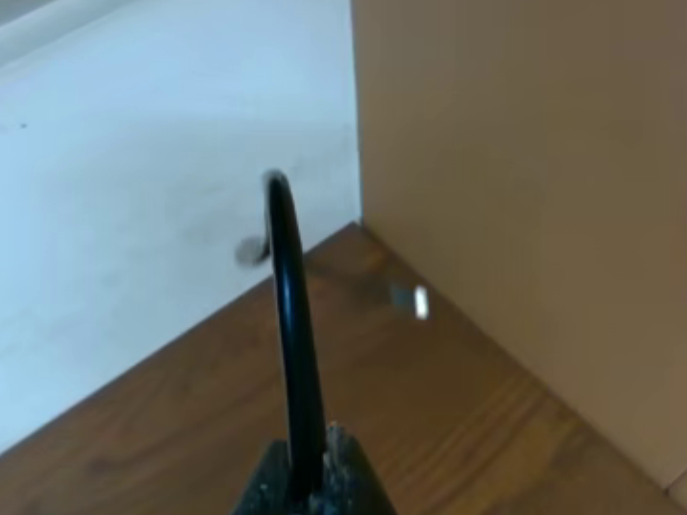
What distance separates the spot at pixel (x=171, y=10) from the camera? A rough figure will do.
The spot at pixel (x=171, y=10) appears at a camera distance of 45 centimetres.
At what distance from the camera does the spot at pixel (x=140, y=92) appear? A rough figure will do.
The spot at pixel (x=140, y=92) has a depth from the camera of 47 centimetres.
Estimate the camera's range to the spot at pixel (x=360, y=313). A rough figure will do.
Seen from the camera, the spot at pixel (x=360, y=313) lies at a depth of 68 centimetres.
Please give distance of the spot at pixel (x=140, y=92) from the spot at pixel (x=266, y=408). A rough figure will do.
The 3D distance between the spot at pixel (x=140, y=92) and the spot at pixel (x=266, y=408) comes to 32 centimetres.
From the camera, how far is the spot at pixel (x=366, y=127)? A rough figure will do.
From where the picture was taken, the spot at pixel (x=366, y=127) is about 64 centimetres away.
the spot at pixel (x=433, y=6) further than 40 centimetres from cam
yes
